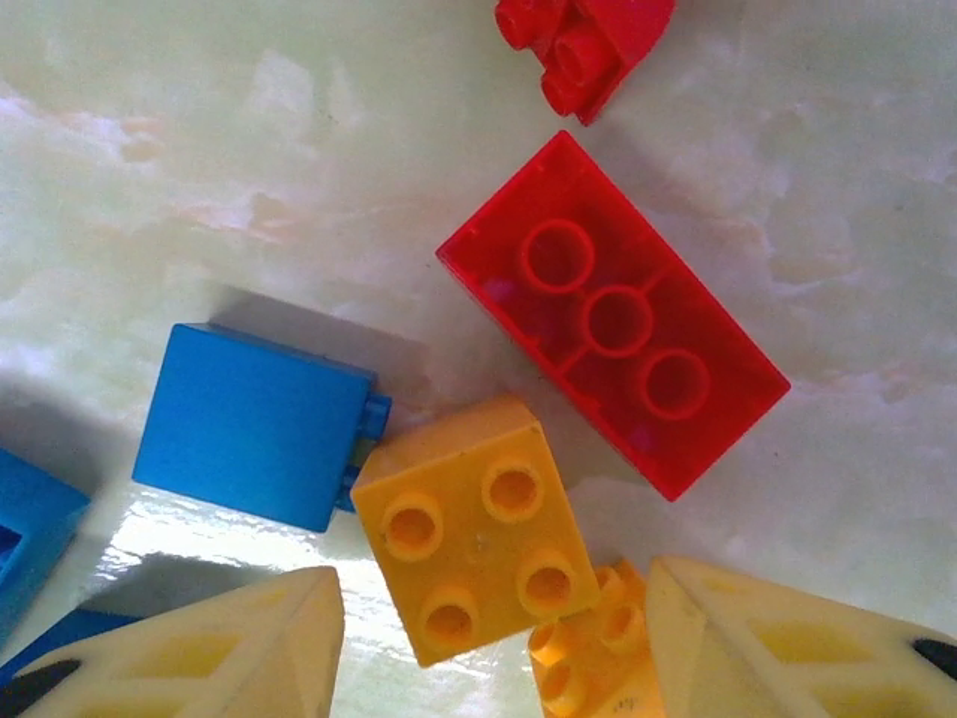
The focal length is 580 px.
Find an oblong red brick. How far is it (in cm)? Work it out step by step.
Position in the image: (615, 352)
Edge pixels: (498, 189), (730, 445)
Size in pixels = √((730 − 498)² + (445 − 189)²) = 345 px
Physical size ≈ 6.4 cm
Distance = focal length × physical size ÷ size in pixels = 580 × 6.4 ÷ 345 = 10.8 cm
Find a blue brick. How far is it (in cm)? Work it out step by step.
Position in the image: (263, 427)
Edge pixels: (241, 510), (286, 347)
Size in pixels = √((286 − 241)² + (510 − 347)²) = 169 px
Physical size ≈ 3.3 cm
Distance = focal length × physical size ÷ size in pixels = 580 × 3.3 ÷ 169 = 11.3 cm
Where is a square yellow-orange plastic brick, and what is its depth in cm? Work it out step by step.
Position in the image: (467, 546)
Edge pixels: (378, 563), (564, 495)
Size in pixels = √((564 − 378)² + (563 − 495)²) = 198 px
Physical size ≈ 3.1 cm
Distance = focal length × physical size ÷ size in pixels = 580 × 3.1 ÷ 198 = 9.1 cm
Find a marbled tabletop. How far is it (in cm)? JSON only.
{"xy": [838, 195], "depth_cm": 13.0}
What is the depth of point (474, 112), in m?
0.123
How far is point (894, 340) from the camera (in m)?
0.133
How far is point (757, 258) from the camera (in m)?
0.130
